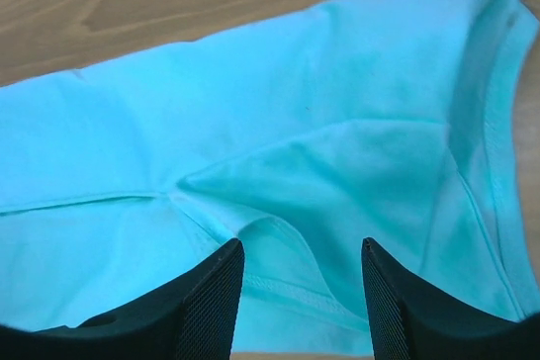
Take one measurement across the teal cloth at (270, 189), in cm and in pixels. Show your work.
Real size: about 21.8 cm
Opposite edges: (247, 25), (293, 351)
Apparent size = sqrt((293 - 247)^2 + (351 - 25)^2) = 329 px
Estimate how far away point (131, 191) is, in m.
0.281
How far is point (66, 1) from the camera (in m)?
0.306
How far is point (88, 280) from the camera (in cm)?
30.9
